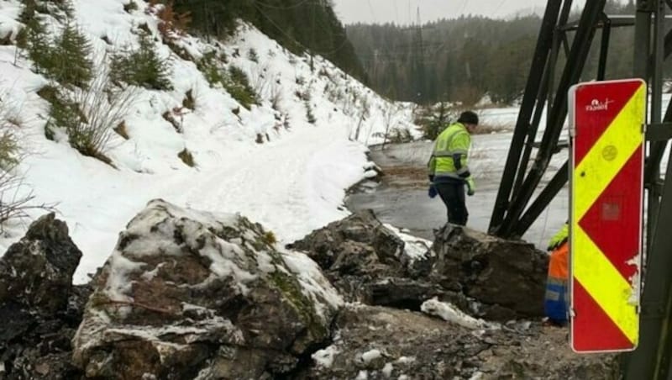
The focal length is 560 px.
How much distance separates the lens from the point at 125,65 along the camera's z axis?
11.9 m

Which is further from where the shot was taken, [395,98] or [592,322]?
[395,98]

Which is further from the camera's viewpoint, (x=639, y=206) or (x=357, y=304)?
(x=357, y=304)

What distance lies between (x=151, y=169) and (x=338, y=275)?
18.8ft

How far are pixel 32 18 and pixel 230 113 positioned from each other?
6628mm

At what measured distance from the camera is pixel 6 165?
18.8 feet

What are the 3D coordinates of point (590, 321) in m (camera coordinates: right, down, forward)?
(0.91, 0.47, 2.01)

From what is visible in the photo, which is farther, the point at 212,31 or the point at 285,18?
the point at 285,18

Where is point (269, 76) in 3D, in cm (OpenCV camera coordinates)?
(-333, -564, 2814)

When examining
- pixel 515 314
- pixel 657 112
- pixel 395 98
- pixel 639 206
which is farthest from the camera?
pixel 395 98

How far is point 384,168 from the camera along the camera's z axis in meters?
17.4

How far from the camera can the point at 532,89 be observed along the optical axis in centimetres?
495

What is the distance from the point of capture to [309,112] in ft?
89.7

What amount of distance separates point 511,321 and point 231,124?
12.3 metres

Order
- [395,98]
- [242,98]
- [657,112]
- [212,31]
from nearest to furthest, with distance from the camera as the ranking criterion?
[657,112]
[242,98]
[212,31]
[395,98]

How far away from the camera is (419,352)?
2.99 m

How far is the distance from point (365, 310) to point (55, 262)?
191 cm

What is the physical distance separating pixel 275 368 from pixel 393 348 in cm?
64

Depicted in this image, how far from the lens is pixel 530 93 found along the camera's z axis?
4.96 meters

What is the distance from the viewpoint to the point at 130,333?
274 cm

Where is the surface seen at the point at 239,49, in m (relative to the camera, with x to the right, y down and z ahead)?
(-5.02, -7.34, 29.42)

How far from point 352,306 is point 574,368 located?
1.35 metres

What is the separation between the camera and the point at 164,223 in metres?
3.23
